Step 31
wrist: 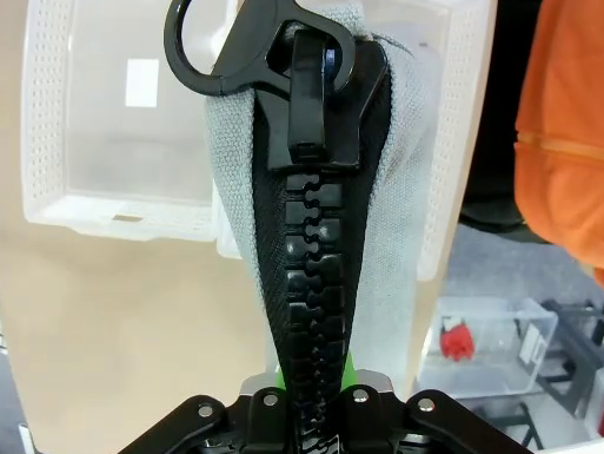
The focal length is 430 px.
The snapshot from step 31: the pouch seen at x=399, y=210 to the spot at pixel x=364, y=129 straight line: 3 cm
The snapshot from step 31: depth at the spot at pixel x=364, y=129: 10 cm
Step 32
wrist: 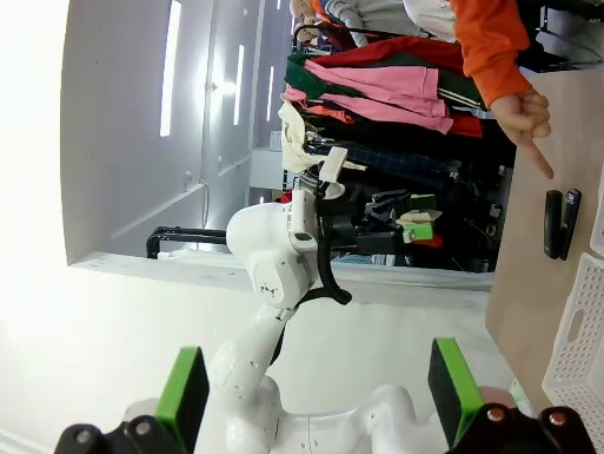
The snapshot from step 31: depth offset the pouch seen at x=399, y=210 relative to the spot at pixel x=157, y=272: -36 cm
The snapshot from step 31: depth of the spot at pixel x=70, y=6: 38 cm
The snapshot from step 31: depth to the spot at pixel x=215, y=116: 10 cm
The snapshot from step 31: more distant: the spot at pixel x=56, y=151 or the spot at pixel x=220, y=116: The spot at pixel x=56, y=151
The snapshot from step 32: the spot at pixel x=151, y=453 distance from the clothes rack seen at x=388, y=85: 171 cm
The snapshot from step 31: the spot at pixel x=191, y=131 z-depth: 43 cm
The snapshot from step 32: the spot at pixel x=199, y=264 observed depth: 216 cm
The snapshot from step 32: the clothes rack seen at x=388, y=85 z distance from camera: 163 cm
